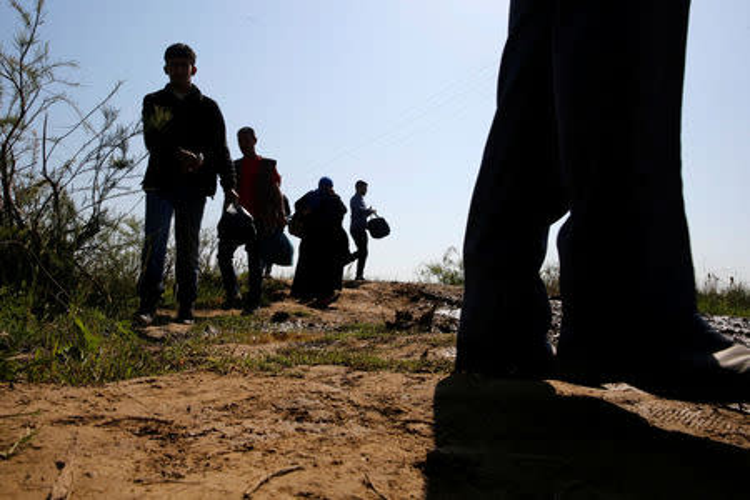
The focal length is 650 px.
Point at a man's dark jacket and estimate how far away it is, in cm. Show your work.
Position in the image: (189, 135)
Edges: (162, 89), (209, 195)
Size in the image = sqrt((209 - 162)**2 + (195 - 89)**2) = 116 px
Real size ~ 70.0 cm
Depth = focal length * real size / size in the image = 650 * 70.0 / 116 = 392.2 cm
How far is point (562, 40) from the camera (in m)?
1.85
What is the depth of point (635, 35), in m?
1.76
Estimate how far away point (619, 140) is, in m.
1.77
